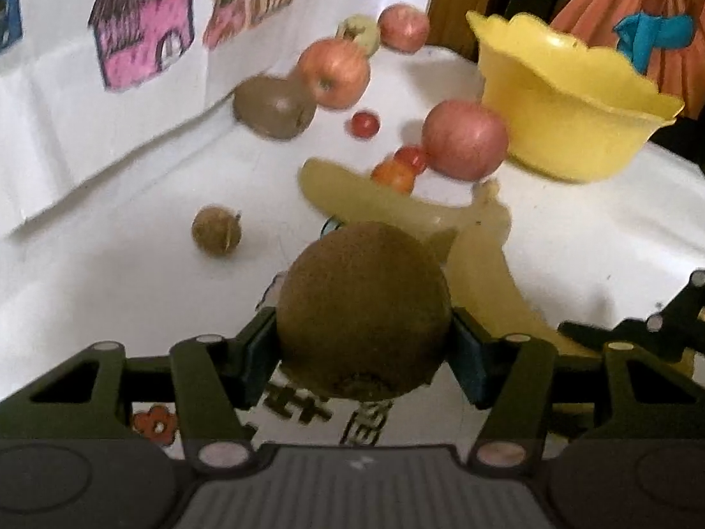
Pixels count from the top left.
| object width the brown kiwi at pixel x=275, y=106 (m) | 0.065 |
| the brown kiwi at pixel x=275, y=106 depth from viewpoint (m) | 0.348 |
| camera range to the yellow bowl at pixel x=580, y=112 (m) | 0.338 |
